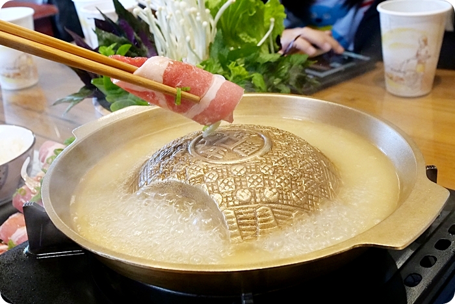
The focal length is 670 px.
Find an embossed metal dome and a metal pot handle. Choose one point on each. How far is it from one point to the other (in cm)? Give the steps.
Embossed metal dome: pixel (247, 175), depth ~ 52.5 cm
Metal pot handle: pixel (106, 121), depth ~ 65.8 cm
Offset in the image plane ~ 14.4 cm
Depth offset = 65.8 - 52.5 = 13.3 cm
Straight-line distance = sqrt(offset in the image plane**2 + depth offset**2) = sqrt(14.4**2 + 13.3**2) = 19.6 cm
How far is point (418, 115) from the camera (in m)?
0.840
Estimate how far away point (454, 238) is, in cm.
53.7
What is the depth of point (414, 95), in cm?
90.6
